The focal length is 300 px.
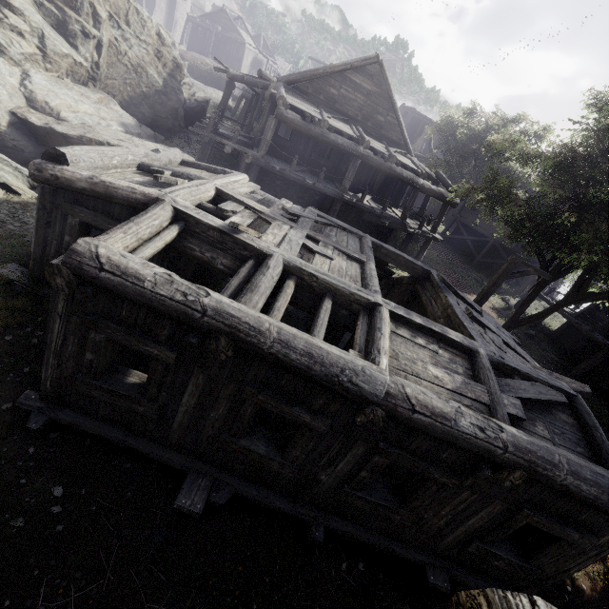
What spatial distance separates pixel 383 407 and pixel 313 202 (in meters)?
15.9

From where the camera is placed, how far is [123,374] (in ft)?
16.0

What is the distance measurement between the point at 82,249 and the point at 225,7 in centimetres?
6415

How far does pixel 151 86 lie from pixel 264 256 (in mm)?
17806

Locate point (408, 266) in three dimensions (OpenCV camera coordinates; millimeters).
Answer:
(3441, -1241, 10055)

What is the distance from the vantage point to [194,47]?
167 ft

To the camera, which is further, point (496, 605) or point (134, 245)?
point (134, 245)

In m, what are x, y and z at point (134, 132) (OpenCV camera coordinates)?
(-7.73, -7.82, 13.86)

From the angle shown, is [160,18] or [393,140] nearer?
[393,140]

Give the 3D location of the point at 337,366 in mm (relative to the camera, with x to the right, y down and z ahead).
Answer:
(435, 825, 4031)

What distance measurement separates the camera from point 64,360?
178 inches

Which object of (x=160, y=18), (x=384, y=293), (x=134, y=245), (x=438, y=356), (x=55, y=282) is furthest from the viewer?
(x=160, y=18)

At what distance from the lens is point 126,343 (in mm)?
4180

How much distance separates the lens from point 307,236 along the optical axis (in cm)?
759

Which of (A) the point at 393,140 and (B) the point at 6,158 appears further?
(A) the point at 393,140

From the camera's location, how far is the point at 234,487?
5148 millimetres

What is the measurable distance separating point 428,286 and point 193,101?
22871 mm

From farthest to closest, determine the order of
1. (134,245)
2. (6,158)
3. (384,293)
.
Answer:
(384,293) → (6,158) → (134,245)

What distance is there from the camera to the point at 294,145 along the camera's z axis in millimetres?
16391

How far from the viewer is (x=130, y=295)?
382 centimetres

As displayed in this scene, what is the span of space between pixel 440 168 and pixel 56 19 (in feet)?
87.4

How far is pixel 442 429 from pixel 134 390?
179 inches

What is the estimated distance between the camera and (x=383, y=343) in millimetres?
5070
